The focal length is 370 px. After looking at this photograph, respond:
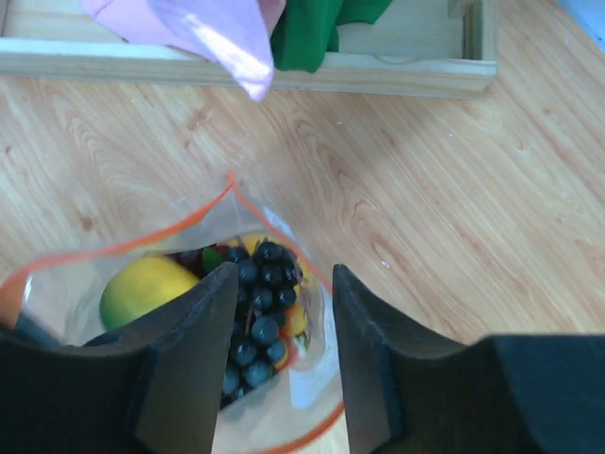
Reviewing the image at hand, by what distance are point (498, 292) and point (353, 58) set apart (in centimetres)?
28.6

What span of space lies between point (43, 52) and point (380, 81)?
35.1cm

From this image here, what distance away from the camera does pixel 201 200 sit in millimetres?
406

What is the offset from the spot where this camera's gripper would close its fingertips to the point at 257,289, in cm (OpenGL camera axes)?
(-2.3, -2.6, -10.8)

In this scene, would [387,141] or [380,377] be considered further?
[387,141]

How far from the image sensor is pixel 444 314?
0.39m

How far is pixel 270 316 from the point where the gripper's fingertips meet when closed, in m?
0.11

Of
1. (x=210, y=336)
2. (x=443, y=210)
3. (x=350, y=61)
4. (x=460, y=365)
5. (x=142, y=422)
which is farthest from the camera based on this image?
(x=443, y=210)

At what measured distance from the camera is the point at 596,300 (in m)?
0.38

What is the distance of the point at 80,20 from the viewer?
0.43 metres

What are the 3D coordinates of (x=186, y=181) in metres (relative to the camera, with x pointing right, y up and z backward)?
(-0.126, 0.048, -0.408)

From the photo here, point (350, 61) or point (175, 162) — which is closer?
point (350, 61)

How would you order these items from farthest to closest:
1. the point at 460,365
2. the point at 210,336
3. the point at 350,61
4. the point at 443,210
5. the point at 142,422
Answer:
the point at 443,210 > the point at 350,61 > the point at 210,336 > the point at 142,422 > the point at 460,365

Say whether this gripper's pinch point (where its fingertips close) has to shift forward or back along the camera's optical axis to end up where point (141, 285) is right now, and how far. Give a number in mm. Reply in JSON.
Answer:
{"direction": "forward", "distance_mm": 65}

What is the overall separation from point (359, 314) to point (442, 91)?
376 mm

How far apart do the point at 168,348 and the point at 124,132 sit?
407 mm

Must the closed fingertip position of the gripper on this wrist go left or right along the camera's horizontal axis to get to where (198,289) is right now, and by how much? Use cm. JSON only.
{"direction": "left", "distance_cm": 2.5}

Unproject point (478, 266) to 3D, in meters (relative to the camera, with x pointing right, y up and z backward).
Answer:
(0.191, -0.044, -0.390)

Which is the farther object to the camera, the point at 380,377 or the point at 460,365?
the point at 380,377

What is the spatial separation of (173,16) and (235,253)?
0.522 feet

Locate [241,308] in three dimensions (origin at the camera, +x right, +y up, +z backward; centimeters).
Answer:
(-4.0, -5.8, -25.2)

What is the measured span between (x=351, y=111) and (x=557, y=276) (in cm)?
28.4

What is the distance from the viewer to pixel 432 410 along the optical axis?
50 millimetres

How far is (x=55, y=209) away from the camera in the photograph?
0.41 m

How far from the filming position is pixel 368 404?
0.254 feet

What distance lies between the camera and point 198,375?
94 mm

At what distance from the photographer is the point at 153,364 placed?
6.5cm
